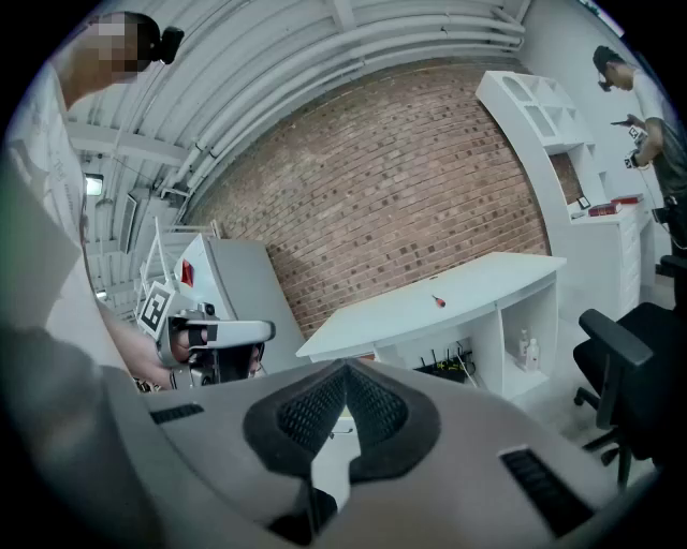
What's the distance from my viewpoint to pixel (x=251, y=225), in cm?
134.2 cm
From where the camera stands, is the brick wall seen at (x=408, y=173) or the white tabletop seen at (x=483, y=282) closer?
The white tabletop
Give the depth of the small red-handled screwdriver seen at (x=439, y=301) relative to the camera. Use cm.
57.3 cm
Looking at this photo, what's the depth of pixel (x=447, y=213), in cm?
94.6 cm
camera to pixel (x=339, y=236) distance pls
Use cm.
116.1 cm
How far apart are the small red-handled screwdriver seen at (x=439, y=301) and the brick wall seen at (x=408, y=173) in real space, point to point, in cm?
91.5 cm
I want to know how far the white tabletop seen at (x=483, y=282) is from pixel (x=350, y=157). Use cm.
117.7 cm
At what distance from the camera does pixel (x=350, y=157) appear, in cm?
103.3 cm
